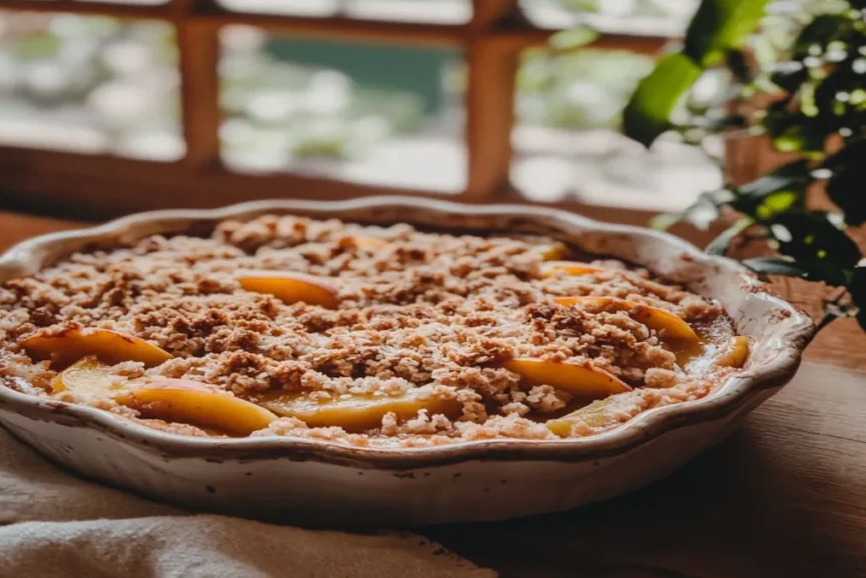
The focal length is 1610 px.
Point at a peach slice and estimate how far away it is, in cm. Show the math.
Position in the image: (354, 409)
Opposite edges: (261, 405), (460, 409)
Apparent size = √((460 - 261)² + (409 - 405)²) = 199 px
Real size ≈ 6.0 cm
Distance = focal length × real size / apparent size = 1610 × 6.0 / 199 = 48.5 cm
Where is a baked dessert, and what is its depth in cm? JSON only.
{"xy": [358, 333], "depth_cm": 53.4}
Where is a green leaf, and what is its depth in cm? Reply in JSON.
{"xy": [736, 2], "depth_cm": 55.3}
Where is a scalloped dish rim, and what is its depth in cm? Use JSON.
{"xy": [619, 438], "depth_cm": 44.4}
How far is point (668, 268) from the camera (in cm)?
59.6
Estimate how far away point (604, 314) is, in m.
0.538
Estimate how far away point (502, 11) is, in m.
0.797
